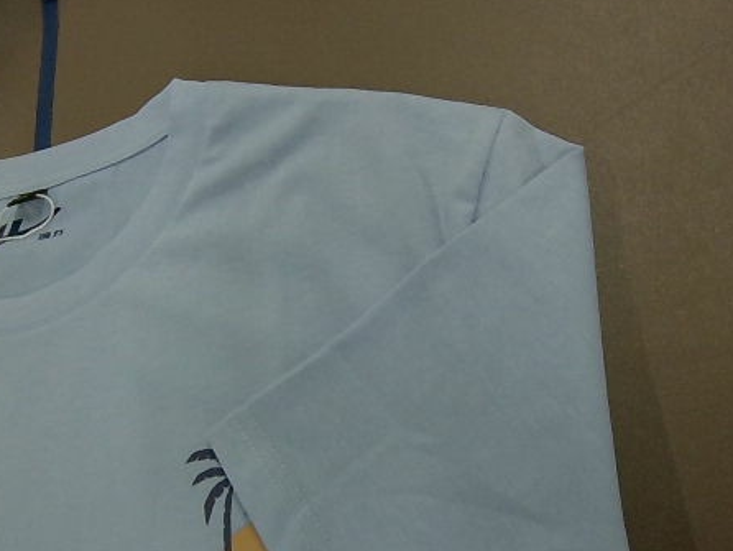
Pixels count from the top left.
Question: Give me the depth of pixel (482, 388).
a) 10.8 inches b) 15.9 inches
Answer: a

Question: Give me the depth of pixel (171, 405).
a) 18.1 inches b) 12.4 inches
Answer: b

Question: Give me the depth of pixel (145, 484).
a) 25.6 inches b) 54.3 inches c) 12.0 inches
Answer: c

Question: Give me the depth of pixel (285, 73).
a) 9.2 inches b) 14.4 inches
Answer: b

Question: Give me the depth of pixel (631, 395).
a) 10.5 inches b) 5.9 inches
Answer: a

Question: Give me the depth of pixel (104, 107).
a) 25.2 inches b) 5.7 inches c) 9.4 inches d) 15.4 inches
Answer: d

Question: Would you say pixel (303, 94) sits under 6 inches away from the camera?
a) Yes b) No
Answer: b

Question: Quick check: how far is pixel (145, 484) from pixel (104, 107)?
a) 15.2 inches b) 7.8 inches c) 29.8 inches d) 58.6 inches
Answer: b

